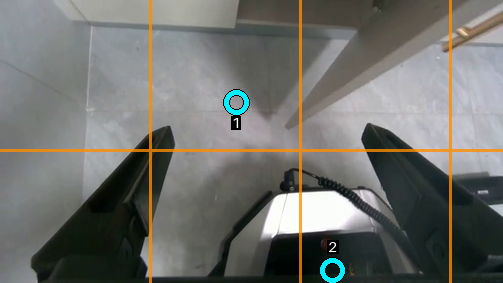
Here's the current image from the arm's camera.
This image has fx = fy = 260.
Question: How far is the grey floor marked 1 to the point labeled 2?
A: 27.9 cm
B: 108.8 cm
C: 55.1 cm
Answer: C

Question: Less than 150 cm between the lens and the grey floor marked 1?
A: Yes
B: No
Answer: A

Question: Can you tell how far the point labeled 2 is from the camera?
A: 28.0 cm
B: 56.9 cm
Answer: B

